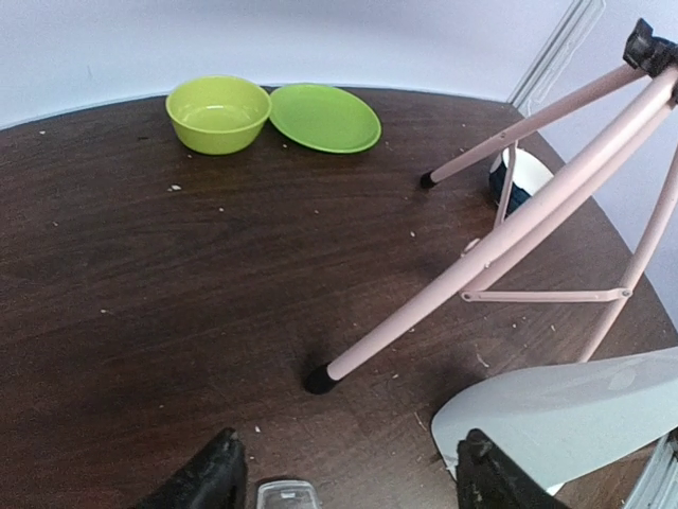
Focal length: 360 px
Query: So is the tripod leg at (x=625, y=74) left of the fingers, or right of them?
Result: right
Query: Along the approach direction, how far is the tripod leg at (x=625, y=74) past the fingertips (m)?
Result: 0.129
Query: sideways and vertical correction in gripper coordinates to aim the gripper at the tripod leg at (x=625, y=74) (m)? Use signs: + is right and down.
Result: (0.171, -0.131)
